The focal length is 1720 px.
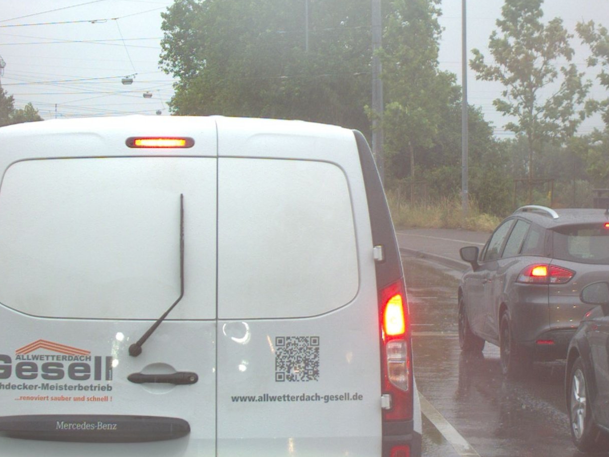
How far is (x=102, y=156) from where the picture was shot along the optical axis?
5.83 metres

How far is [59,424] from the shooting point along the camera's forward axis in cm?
574

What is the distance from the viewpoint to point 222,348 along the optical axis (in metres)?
5.78

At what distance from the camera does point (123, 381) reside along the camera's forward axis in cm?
576

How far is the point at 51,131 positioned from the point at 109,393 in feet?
2.93

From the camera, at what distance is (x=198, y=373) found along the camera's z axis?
5.77 m

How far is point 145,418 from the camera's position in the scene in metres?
5.74

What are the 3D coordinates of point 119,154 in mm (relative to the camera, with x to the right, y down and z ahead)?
(-630, -249, 5846)

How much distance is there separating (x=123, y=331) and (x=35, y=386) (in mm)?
367

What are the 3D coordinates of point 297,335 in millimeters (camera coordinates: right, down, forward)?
(-24, 357, 5782)

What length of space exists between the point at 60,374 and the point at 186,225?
650 mm

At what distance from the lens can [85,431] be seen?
5.74 metres

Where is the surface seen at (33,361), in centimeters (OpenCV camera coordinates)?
(-91, 45, 578)

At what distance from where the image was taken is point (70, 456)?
225 inches

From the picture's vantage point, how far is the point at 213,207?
580 cm

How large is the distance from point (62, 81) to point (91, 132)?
21 centimetres

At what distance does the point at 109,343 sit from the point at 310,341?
2.21 ft

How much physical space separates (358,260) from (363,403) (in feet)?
1.57
